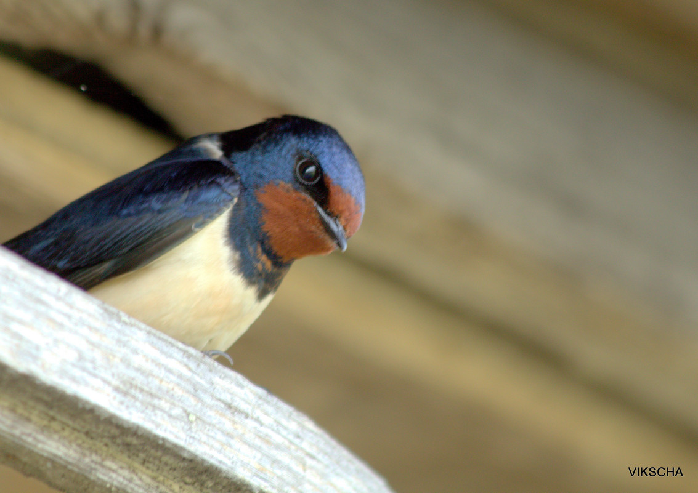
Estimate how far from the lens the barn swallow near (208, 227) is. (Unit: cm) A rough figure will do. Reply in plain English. From where the picture was taken, the barn swallow near (208, 227) is about 28 centimeters away.
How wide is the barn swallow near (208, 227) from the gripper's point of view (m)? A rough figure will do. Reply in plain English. The true width of the barn swallow near (208, 227) is 0.05 meters.
